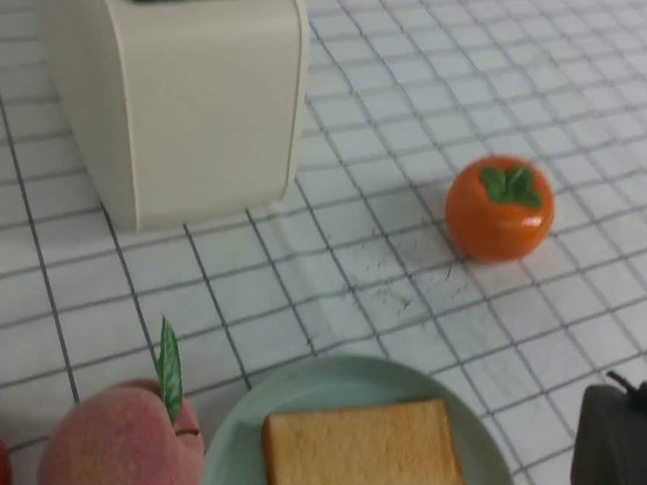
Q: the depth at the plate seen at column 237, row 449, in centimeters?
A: 40
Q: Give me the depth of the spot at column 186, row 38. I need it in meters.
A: 0.37
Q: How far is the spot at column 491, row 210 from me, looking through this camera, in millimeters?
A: 491
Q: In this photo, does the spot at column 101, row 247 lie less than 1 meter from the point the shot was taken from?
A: yes
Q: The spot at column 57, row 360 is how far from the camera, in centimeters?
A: 43
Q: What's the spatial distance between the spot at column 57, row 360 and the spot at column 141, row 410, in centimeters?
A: 13
